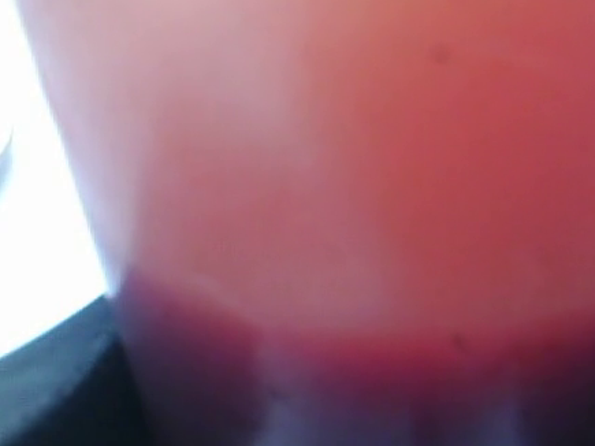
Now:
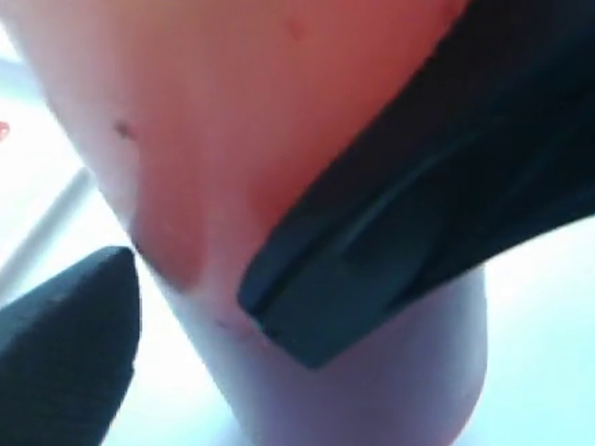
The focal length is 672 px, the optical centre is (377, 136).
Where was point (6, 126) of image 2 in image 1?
out of view
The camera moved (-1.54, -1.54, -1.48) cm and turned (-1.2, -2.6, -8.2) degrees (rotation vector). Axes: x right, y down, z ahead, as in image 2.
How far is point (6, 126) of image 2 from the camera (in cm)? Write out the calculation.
Same point in image 1: out of view, so can't triangulate
Depth ≈ 25.5 cm
